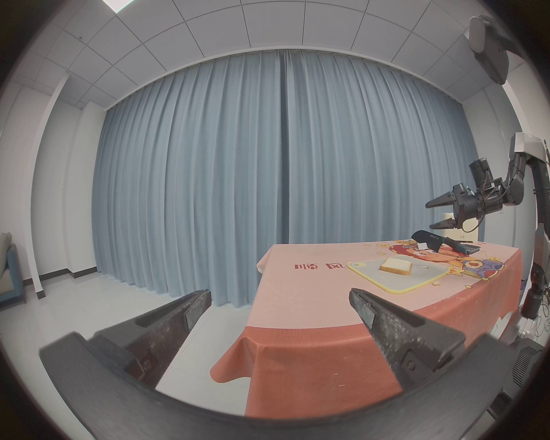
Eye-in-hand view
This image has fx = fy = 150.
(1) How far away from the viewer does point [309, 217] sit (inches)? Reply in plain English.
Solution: Point [309, 217] sits about 47.2 inches away.
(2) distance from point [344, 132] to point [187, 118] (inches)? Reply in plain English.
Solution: They're about 61.4 inches apart.
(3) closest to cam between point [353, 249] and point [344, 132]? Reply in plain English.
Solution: Should be point [353, 249].
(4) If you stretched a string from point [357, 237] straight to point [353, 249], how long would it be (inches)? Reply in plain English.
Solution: About 27.5 inches.
